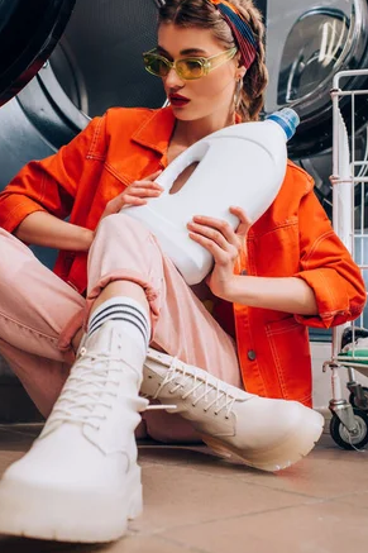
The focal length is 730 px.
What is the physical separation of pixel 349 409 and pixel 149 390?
1.96ft

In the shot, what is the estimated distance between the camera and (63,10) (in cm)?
142

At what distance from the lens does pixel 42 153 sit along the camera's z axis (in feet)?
6.33

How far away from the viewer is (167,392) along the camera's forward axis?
1.17m

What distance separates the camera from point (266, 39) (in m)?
2.54

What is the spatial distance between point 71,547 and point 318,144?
195 centimetres

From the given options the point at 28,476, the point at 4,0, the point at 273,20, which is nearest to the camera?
the point at 28,476

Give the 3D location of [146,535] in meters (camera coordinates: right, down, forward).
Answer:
(-0.04, 0.29, 0.81)

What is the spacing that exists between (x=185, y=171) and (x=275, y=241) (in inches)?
8.7

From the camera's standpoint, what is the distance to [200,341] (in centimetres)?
130

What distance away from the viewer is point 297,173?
149 cm

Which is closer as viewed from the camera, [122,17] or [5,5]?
[5,5]

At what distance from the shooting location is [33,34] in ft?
4.79

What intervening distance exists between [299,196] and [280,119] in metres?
0.16

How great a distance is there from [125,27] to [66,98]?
327 mm

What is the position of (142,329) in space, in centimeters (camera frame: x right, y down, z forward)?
(-6, 7, 99)

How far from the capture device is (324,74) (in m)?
2.48

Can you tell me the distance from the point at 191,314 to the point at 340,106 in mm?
1357

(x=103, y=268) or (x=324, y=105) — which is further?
(x=324, y=105)

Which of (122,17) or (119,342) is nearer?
(119,342)

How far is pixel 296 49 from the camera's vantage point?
2554 mm

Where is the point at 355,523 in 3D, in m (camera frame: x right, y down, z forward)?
(0.22, 0.31, 0.93)

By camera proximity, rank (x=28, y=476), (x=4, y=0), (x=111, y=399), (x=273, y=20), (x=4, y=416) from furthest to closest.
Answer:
1. (x=273, y=20)
2. (x=4, y=416)
3. (x=4, y=0)
4. (x=111, y=399)
5. (x=28, y=476)
